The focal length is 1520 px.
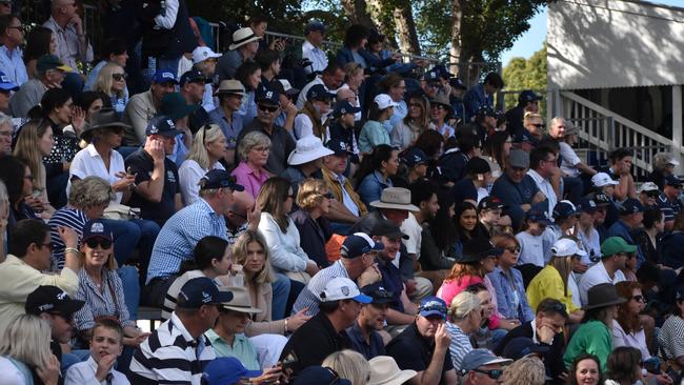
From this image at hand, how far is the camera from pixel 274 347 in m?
10.1

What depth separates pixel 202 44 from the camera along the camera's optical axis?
55.2 feet

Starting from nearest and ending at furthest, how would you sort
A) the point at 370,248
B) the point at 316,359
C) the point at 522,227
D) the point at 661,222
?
the point at 316,359 → the point at 370,248 → the point at 522,227 → the point at 661,222

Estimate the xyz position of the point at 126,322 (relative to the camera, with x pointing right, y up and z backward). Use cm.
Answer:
(-143, -86, -1008)

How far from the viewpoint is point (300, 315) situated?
432 inches

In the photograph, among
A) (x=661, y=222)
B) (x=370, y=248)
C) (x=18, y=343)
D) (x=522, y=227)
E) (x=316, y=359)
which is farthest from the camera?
(x=661, y=222)

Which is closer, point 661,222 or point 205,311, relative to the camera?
point 205,311

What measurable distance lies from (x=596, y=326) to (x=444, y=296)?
1.37 meters

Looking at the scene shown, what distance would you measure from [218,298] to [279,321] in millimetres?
2118

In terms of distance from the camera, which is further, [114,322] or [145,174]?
[145,174]

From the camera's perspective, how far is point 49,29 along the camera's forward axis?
14.3 meters

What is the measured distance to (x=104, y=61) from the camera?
14758 millimetres

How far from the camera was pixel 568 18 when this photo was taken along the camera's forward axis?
26875 mm

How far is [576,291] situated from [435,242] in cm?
156

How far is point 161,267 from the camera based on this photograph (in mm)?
11008

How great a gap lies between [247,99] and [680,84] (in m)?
12.5

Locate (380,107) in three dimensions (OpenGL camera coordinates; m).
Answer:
(0.44, 0.98, -17.58)

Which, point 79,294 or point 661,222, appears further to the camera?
point 661,222

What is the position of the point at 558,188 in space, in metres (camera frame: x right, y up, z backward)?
(2.66, 0.05, -18.67)

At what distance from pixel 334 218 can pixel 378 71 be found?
20.6 feet

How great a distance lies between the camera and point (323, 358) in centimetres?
968

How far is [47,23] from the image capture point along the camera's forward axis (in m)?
15.4

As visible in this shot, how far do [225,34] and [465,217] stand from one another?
5067 mm
